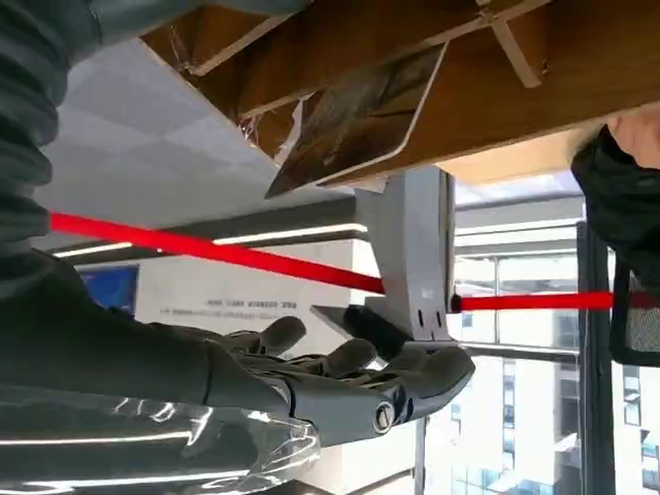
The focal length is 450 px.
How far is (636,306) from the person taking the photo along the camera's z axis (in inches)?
33.57

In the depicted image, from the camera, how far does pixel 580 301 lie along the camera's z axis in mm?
1317

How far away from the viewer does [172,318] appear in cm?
473.8

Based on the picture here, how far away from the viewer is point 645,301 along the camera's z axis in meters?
0.843

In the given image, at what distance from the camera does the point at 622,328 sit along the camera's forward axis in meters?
0.865

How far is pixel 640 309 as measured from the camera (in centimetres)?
84.8
